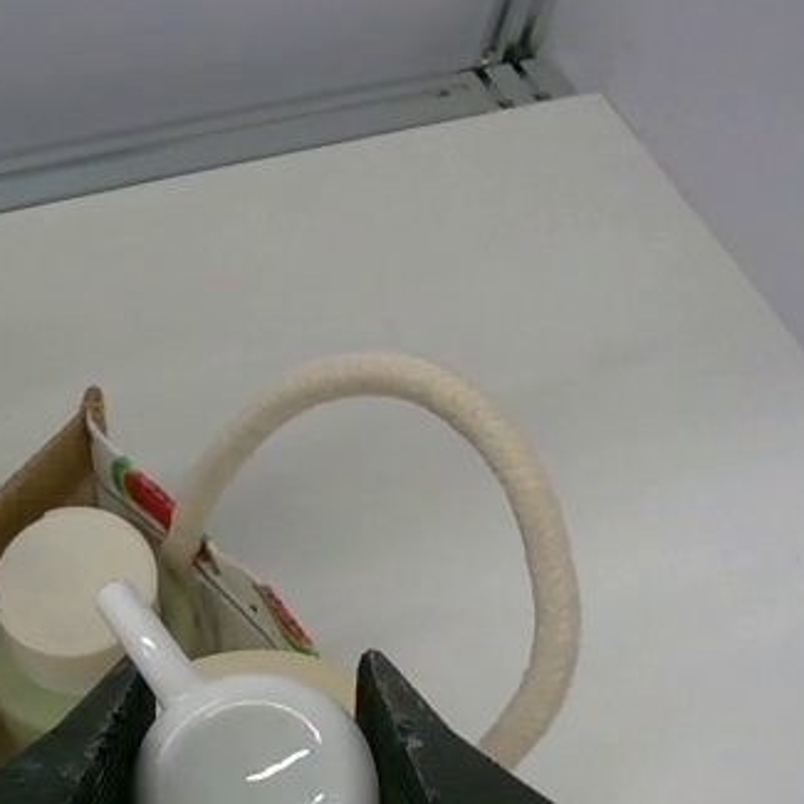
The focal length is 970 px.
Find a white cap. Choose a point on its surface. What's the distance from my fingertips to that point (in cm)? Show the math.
Where the fingertips would meet: pixel (257, 669), depth ≈ 14.9 cm
White cap: pixel (75, 552), depth ≈ 27.9 cm
Forward = object depth − fingertip depth = 27.9 − 14.9 = 13.0 cm
Right of the fingertips ≈ -5.6 cm
Down from the fingertips ≈ -1.6 cm
Total distance = √(forward² + right² + down²) = √(13.0² + (-5.6)² + (-1.6)²) = 14.2 cm
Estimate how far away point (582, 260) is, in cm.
57.4
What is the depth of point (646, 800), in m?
0.422
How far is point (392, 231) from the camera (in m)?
0.570
